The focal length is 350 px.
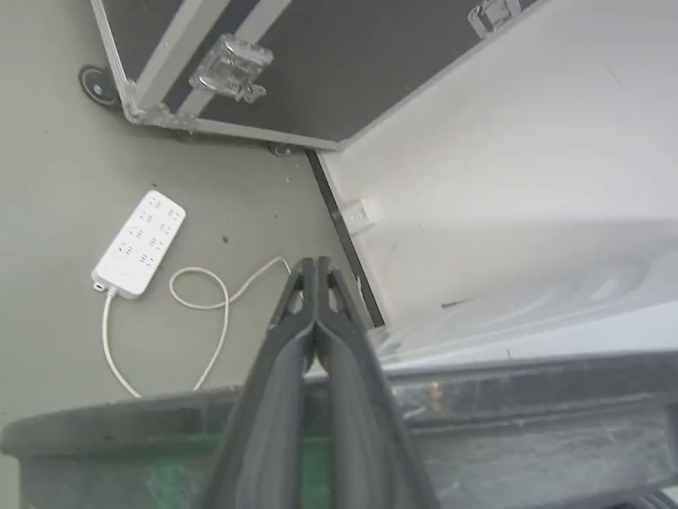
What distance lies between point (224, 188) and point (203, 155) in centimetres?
11.6

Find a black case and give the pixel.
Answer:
[323,78]

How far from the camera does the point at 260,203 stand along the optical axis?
107.0 cm

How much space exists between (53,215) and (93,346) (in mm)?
267

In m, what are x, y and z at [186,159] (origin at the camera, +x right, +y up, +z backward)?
(-0.426, 0.264, -0.930)

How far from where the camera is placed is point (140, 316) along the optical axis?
2.194 feet

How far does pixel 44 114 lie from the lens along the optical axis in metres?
0.69

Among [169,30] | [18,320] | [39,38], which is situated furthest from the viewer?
[39,38]

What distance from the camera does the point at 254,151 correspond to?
45.80 inches

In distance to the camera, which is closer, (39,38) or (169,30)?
(169,30)

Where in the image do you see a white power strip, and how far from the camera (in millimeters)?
(138,244), 701 millimeters

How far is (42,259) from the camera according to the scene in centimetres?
58.3

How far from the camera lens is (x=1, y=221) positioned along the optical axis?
559 millimetres

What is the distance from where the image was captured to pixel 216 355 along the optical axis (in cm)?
75.2

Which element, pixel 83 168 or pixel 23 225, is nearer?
pixel 23 225

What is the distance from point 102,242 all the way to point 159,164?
0.916 feet

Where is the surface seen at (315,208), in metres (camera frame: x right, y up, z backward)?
(-0.087, 0.164, -1.253)

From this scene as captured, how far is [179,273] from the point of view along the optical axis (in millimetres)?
770

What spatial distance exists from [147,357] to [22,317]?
21.7cm
